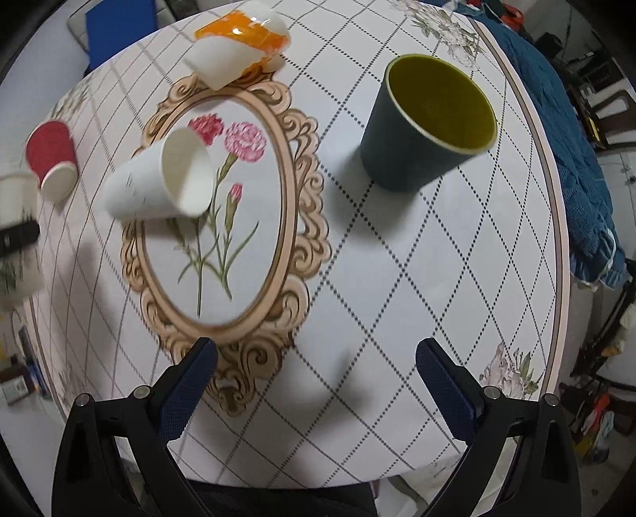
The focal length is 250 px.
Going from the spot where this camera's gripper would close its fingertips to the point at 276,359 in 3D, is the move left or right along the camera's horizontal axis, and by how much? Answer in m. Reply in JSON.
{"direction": "left", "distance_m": 0.036}

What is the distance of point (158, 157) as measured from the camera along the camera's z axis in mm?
129

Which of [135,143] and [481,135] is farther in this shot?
[135,143]

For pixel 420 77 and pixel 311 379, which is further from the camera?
pixel 311 379

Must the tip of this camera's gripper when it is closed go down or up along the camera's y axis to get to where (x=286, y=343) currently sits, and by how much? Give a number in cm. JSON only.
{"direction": "down", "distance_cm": 2.7}

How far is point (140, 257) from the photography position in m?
0.203

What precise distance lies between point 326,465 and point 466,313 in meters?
0.225

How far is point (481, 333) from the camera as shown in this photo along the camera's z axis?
8.21 inches

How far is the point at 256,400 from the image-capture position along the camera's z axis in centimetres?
20.9

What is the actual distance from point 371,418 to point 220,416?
0.156 m

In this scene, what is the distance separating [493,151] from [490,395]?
0.269 metres

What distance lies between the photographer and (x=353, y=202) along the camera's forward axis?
0.665 feet

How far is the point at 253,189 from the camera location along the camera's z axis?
0.662 feet

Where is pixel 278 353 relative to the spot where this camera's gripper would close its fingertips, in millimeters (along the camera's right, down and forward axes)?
(-33, 37, 78)

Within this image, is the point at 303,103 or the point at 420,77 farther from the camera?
the point at 303,103

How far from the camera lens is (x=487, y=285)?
0.207 m

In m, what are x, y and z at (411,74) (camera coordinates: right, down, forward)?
(0.059, -0.119, 0.105)

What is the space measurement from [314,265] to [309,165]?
0.286 feet

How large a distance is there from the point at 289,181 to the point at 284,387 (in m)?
0.185

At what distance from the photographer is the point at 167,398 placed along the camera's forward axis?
0.206 ft

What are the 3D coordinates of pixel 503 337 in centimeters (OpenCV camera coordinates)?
(21.3, 7.6, 20.9)

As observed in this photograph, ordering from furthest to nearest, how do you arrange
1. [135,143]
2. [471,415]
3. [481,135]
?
1. [135,143]
2. [481,135]
3. [471,415]

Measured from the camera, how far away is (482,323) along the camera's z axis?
0.683ft

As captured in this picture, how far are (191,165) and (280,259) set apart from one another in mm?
114

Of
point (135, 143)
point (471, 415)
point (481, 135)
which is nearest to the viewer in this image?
point (471, 415)

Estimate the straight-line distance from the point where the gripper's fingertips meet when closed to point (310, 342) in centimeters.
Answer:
8.2

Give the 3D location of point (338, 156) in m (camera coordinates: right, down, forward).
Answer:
(0.021, -0.101, 0.201)
